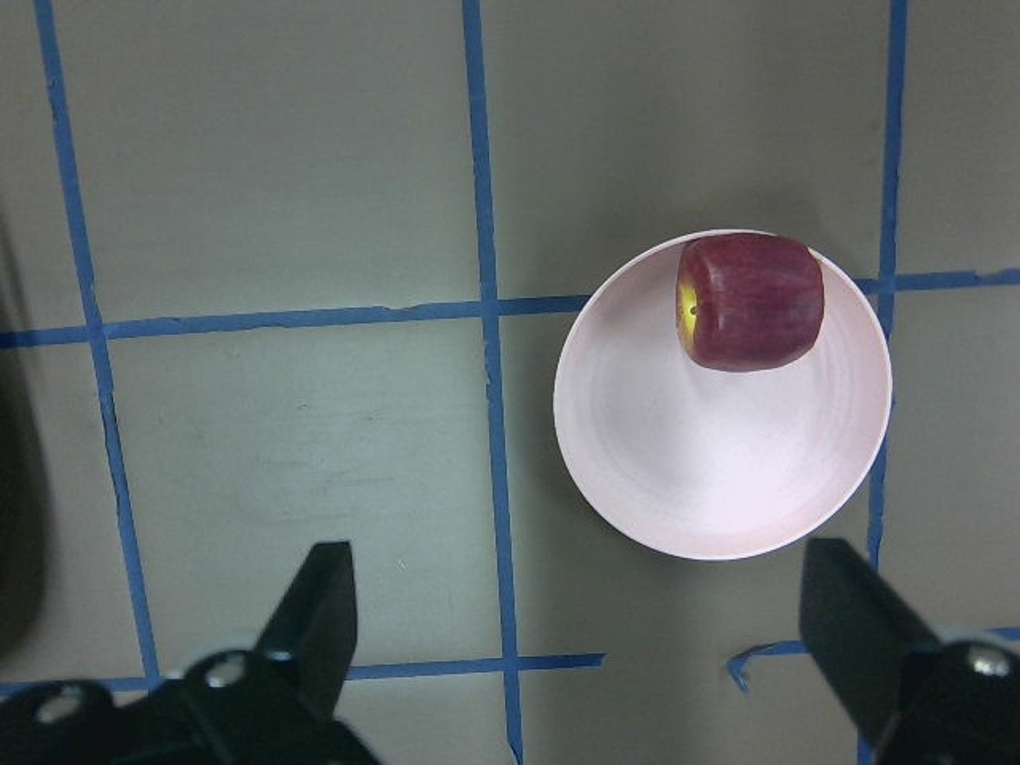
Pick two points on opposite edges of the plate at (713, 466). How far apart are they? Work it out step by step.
Actual size ≈ 19.7 cm
Edges: (562, 349), (880, 443)
Apparent size = √((880 − 562)² + (443 − 349)²) = 332 px
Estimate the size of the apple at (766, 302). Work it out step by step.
Actual size ≈ 7.6 cm
Edges: (676, 302), (823, 302)
Apparent size = 823 − 676 = 147 px
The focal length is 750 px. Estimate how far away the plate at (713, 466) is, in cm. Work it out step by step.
Distance = focal length × actual size / apparent size = 750 × 19.7 / 332 = 44.5 cm
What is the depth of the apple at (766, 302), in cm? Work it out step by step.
Distance = focal length × actual size / apparent size = 750 × 7.6 / 147 = 38.8 cm
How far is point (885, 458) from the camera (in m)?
0.47
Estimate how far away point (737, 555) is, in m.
0.45
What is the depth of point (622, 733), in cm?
50.9
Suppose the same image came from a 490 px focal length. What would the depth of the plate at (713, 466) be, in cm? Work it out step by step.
Distance = focal length × actual size / apparent size = 490 × 19.7 / 332 = 29.1 cm
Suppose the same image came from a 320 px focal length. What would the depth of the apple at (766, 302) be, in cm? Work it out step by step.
Distance = focal length × actual size / apparent size = 320 × 7.6 / 147 = 16.5 cm
